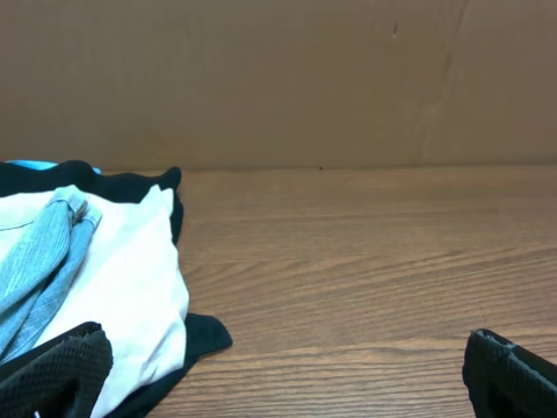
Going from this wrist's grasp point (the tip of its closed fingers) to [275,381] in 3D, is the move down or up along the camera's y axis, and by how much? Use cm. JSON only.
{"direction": "down", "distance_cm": 9.5}

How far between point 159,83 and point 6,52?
0.187m

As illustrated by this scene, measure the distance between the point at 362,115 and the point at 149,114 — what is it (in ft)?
1.065

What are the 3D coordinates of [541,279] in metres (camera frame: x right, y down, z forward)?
(0.285, 0.076, 0.397)

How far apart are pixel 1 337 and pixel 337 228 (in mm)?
345

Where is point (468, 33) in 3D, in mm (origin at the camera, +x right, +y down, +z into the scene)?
(282, -261, 549)

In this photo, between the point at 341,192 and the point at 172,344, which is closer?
the point at 172,344

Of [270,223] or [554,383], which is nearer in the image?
[554,383]

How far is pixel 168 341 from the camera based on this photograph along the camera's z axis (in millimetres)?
276

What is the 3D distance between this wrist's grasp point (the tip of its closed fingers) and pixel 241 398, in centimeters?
20.2

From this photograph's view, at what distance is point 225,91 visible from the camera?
54.6cm

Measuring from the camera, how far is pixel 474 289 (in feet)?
1.241

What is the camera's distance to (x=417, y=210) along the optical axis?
1.707 feet

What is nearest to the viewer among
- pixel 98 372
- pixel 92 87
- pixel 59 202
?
pixel 98 372

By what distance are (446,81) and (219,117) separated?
0.359 m

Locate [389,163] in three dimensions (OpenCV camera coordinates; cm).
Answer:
(19.4, -8.0, 65.5)

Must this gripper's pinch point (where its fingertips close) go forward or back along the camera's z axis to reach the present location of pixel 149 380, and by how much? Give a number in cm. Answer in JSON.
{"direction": "forward", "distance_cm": 16.1}

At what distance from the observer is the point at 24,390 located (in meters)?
0.067

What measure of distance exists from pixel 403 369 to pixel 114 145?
1.622 feet

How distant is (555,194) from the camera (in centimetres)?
58.4

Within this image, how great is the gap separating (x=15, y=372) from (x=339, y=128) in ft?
1.896

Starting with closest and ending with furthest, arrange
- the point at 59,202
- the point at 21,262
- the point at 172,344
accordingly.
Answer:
1. the point at 172,344
2. the point at 21,262
3. the point at 59,202

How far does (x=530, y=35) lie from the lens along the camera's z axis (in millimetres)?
567

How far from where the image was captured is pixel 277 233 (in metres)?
0.456

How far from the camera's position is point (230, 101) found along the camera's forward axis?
0.555 meters

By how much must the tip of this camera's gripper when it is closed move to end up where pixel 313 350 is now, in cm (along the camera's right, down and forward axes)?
(2.7, 8.1, 21.1)

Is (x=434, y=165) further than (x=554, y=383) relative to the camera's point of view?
Yes
